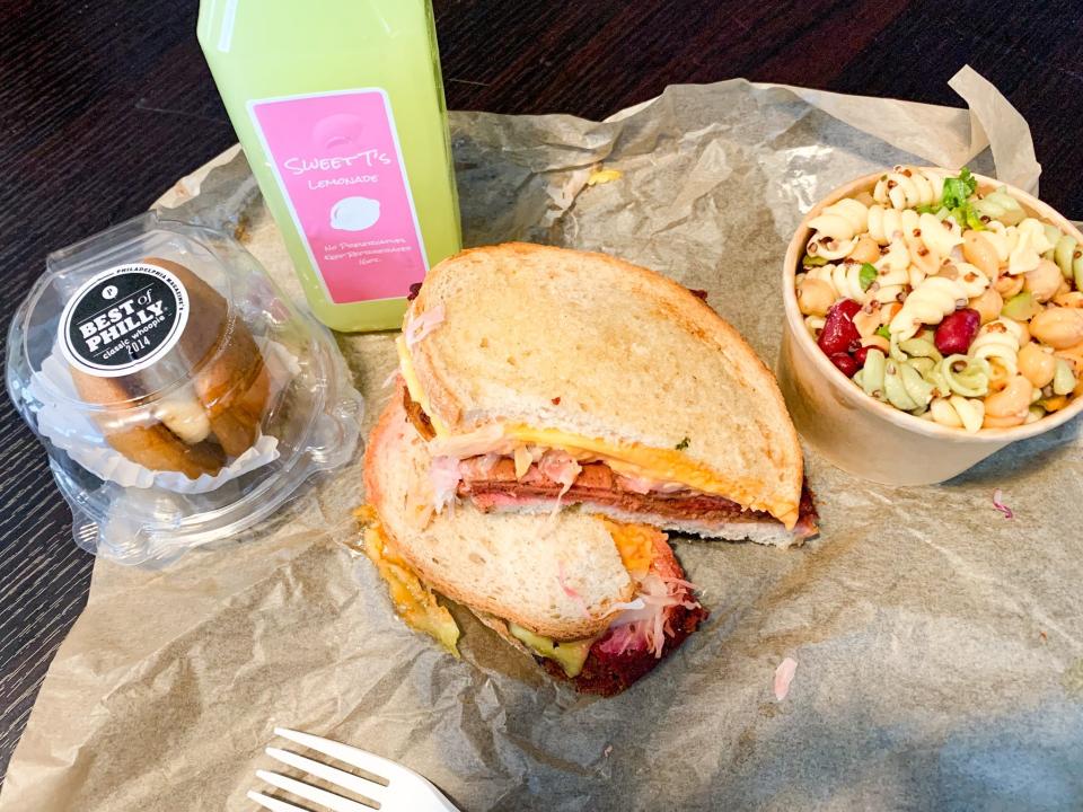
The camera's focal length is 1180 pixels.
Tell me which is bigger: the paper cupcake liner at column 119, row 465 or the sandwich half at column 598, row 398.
The sandwich half.
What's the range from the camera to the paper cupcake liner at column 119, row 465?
Its depth is about 36.6 cm.
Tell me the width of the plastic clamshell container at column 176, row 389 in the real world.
10.4 cm
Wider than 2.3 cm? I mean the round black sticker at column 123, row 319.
Yes
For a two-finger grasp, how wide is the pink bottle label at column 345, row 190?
I'd estimate 3.8 cm.
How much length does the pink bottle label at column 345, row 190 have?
I'd put the pink bottle label at column 345, row 190 at 6.7 cm.
